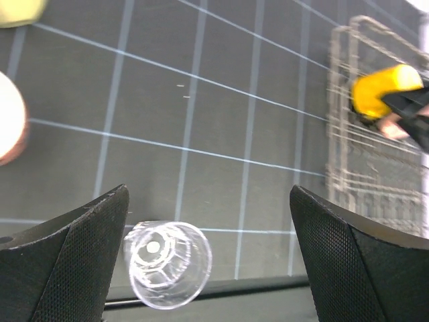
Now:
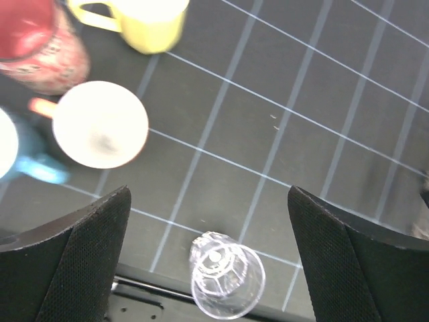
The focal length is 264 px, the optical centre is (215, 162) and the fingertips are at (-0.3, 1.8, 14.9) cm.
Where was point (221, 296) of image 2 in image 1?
[170, 285]
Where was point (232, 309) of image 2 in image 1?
[187, 295]
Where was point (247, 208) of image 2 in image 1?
[176, 187]
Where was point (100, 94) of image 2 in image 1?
out of view
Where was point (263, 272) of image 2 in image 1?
[208, 247]
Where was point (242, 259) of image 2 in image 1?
[183, 240]
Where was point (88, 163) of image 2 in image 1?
out of view
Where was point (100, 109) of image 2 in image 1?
out of view
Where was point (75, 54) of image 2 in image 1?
out of view
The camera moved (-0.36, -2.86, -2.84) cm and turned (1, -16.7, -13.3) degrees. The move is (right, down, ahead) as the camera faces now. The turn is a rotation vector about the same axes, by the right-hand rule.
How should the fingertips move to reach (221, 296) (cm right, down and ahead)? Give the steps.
Match in image 1: (170, 285)
Lens distortion: small
Without the rotation = (170, 285) rotated by (-1, 16.7, 13.3) degrees = (219, 283)
Disparity in y = 283 − 296 = -13 px
Pixels from centre = 283 − 162 = 121 px
Depth = (focal length × move down − pixels from centre × move ahead) / disparity = (264 × (-2.86) − 121 × (-2.84)) / (-13) = (-755.04 − (-343.64)) / (-13) = -411.4 / (-13) = 31.6 cm
Right of the camera = (x − centre x) × depth / focal length = (221 − 215) × 31.6 / 264 = 0.7 cm
Down from the camera = (y − centre y) × depth / focal length = (296 − 162) × 31.6 / 264 = 16.0 cm
From the fingertips = (right, down, depth) − fingertips = (0.7, 16.0, 31.6) − (-0.3, 1.8, 14.9) = (1.0, 14.2, 16.7) cm
Between the fingers? no
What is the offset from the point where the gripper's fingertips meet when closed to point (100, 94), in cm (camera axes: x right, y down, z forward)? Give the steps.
Match in image 1: out of view, so can't triangulate
Depth by eye ≈ 26.7 cm
Right of the camera = (x − centre x) × depth / focal length = (100 − 215) × 26.7 / 264 = -11.6 cm
Down from the camera = (y − centre y) × depth / focal length = (94 − 162) × 26.7 / 264 = -6.9 cm
From the fingertips = (right, down, depth) − fingertips = (-11.6, -6.9, 26.7) − (-0.3, 1.8, 14.9) = (-11.3, -8.7, 11.8) cm
Between the fingers? no
